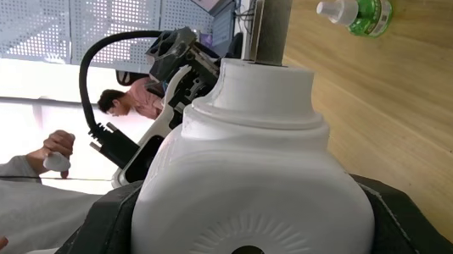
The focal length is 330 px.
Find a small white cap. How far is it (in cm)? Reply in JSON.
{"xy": [341, 12], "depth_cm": 36.9}
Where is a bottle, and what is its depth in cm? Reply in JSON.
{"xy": [366, 14], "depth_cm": 37.5}
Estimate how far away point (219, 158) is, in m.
0.068
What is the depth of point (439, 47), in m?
0.315
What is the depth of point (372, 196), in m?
0.078
